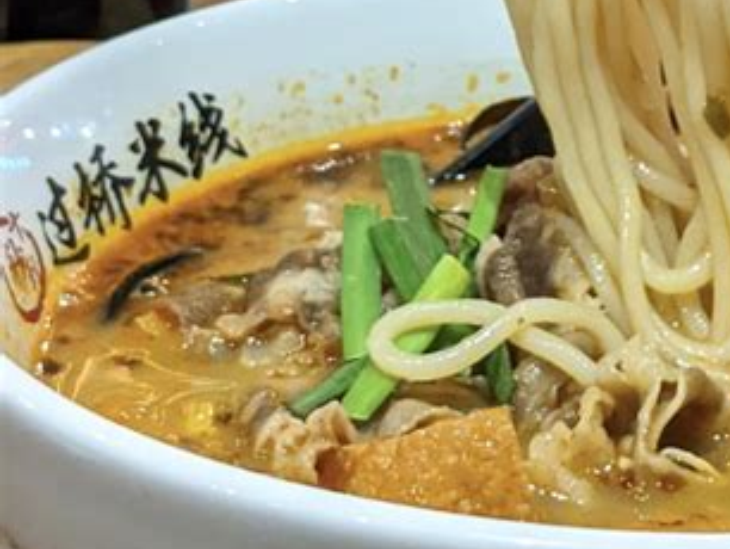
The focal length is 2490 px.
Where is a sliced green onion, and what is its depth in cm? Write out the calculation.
Location: (409, 342)
Edges: (351, 418), (459, 261)
Size in the image = √((459 - 351)² + (418 - 261)²) = 191 px
True size ≈ 3.6 cm
Distance = focal length × true size / size in the image = 2490 × 3.6 / 191 = 46.9 cm
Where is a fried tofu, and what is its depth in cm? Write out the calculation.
Location: (440, 466)
Edges: (318, 469), (523, 466)
Size in the image = √((523 - 318)² + (469 - 466)²) = 205 px
True size ≈ 3.5 cm
Distance = focal length × true size / size in the image = 2490 × 3.5 / 205 = 42.5 cm
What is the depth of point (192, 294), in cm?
51.7
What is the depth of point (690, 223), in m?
0.491
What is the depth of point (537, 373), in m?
0.472
